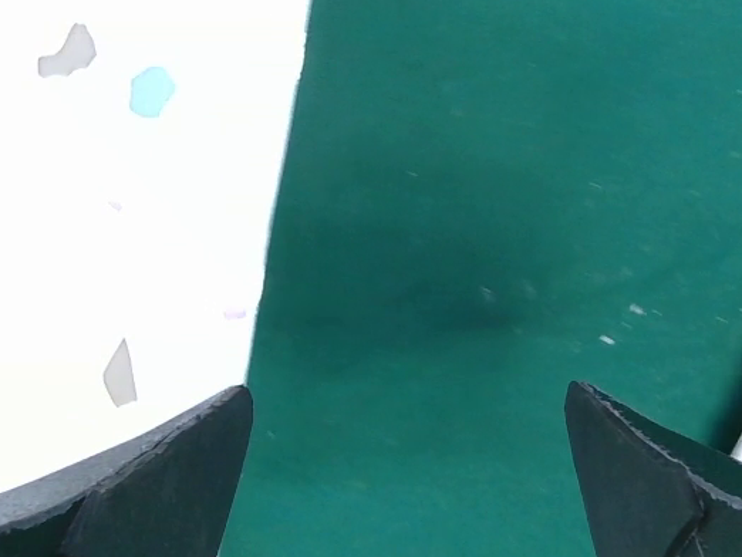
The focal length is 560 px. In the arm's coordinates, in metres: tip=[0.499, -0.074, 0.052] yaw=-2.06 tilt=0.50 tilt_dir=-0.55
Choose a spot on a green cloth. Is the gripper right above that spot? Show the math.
Green cloth: at (570, 166)
Spot straight below the gripper: (409, 341)
Offset right in the picture ≈ 0.047 m
Offset up in the picture ≈ 0.056 m
Picture right, in the arm's axes = (cos(yaw), sin(yaw)) = (cos(-2.06), sin(-2.06)) = (-0.470, -0.883)
Picture up, in the arm's axes = (-sin(yaw), cos(yaw)) = (0.883, -0.470)
Move = offset right × picture right + offset up × picture up = 0.047 × (-0.470, -0.883) + 0.056 × (0.883, -0.470) = (0.027, -0.068) m
Goal = tip + move = (0.499, -0.074) + (0.027, -0.068) = (0.526, -0.142) m
Length of the move = √(0.027² + (-0.068)²) = 0.073 m
Lined up (within 0.02 m)? 0.073 ≥ 0.02, so no
